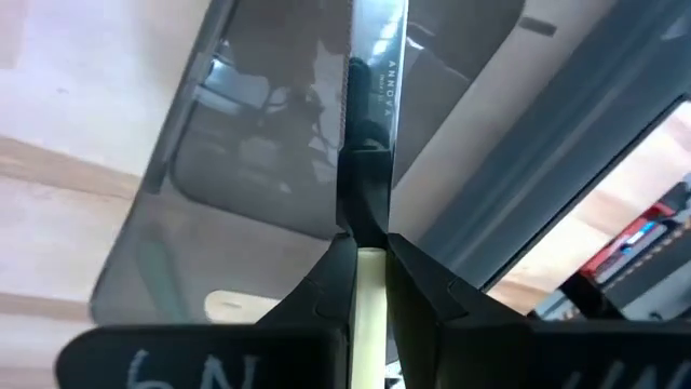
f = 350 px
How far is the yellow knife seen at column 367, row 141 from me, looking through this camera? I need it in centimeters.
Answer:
I'd estimate 10.0 centimeters.
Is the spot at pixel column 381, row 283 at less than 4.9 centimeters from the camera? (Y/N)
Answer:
N
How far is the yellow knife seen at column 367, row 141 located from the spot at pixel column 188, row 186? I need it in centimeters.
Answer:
About 12.6 centimeters apart.
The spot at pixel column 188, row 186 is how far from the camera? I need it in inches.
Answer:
Its depth is about 7.4 inches.
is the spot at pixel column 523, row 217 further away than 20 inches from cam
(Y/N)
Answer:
N
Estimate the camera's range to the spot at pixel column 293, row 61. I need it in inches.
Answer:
Roughly 6.5 inches from the viewpoint.
